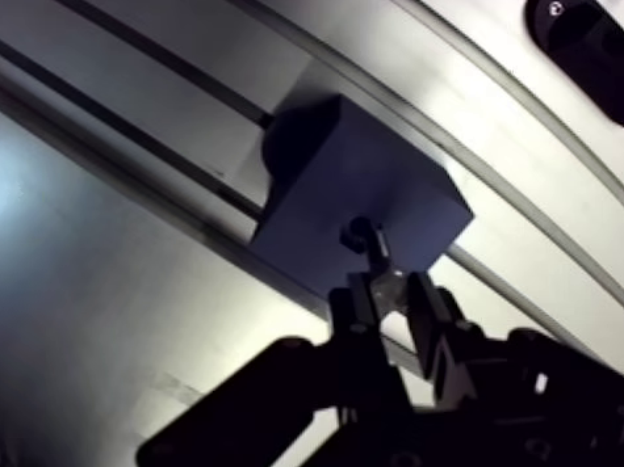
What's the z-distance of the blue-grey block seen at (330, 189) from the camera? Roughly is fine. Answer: approx. 22 centimeters
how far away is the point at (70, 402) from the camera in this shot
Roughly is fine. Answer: approx. 37 centimeters
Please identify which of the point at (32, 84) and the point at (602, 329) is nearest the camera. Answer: the point at (32, 84)
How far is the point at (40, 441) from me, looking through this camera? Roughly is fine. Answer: approx. 39 centimeters
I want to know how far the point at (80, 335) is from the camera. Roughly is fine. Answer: approx. 33 centimeters
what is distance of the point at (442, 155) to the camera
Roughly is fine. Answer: approx. 28 centimeters
